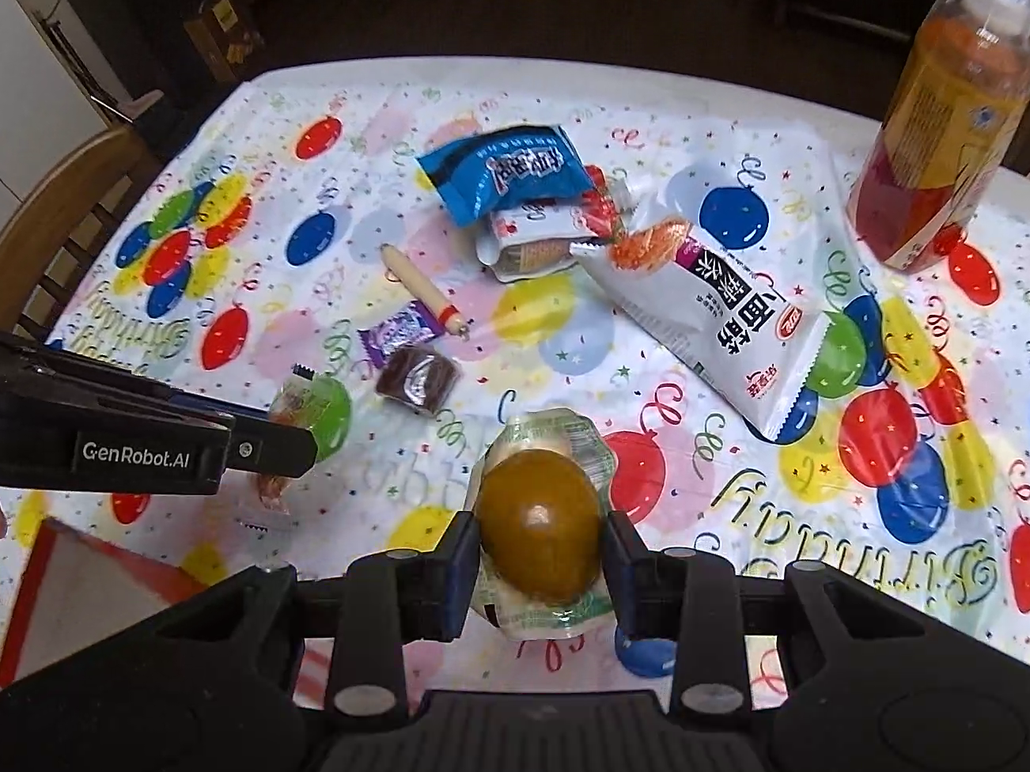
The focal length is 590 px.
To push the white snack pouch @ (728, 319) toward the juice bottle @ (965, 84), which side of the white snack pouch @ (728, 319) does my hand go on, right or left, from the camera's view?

left

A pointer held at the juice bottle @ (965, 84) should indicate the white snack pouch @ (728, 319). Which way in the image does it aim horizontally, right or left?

left

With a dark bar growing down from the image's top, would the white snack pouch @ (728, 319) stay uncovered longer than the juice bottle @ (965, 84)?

yes

